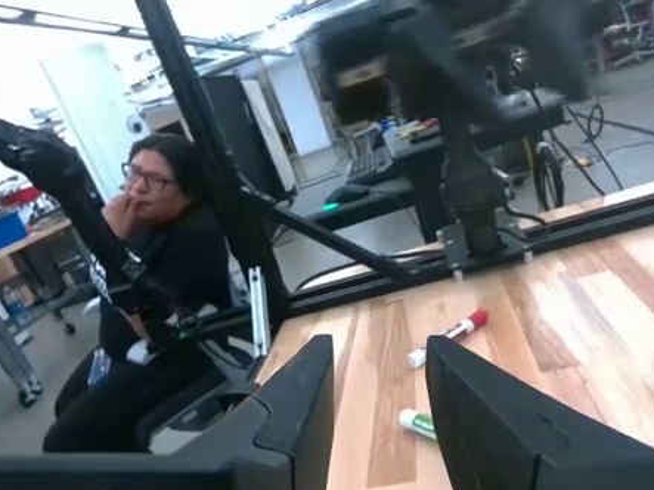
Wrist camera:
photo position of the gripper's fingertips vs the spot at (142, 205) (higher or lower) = lower
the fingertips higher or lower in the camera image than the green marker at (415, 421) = higher
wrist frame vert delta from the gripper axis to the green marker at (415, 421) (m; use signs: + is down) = +0.243
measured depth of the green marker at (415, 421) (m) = 0.460
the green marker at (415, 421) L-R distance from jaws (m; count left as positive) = -0.068
